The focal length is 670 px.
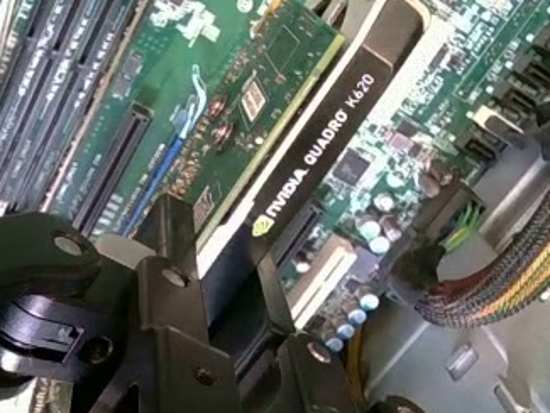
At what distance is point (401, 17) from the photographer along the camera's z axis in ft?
0.418

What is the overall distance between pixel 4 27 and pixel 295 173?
15.9 cm

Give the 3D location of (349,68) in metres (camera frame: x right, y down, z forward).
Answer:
(0.013, -0.024, 0.127)

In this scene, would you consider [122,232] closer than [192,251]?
No

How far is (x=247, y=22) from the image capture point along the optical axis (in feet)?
0.833

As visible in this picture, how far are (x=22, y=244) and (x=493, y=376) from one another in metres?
0.194

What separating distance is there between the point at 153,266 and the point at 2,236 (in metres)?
0.027

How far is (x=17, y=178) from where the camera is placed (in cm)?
26.2

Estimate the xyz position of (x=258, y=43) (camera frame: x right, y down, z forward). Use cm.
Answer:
(-0.4, -3.6, 15.6)

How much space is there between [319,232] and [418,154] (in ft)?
0.167

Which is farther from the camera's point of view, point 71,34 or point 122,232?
point 122,232

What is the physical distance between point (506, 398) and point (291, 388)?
0.148m

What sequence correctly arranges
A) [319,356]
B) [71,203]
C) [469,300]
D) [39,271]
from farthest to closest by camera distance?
[71,203] > [469,300] > [319,356] > [39,271]

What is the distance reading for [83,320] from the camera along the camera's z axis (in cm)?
10.3

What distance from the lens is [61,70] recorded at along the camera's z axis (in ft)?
0.812

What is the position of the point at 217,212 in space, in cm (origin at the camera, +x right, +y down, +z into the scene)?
(-1.1, 0.1, 13.1)

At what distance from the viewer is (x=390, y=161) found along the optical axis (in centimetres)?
28.4

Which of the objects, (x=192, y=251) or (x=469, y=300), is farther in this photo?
(x=469, y=300)

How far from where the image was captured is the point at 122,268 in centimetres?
11.9

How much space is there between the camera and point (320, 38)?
5.19 inches

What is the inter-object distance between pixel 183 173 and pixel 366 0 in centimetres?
5.3

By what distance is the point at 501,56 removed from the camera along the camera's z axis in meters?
0.274

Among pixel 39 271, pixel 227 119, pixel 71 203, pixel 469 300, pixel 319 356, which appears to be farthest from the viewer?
pixel 71 203
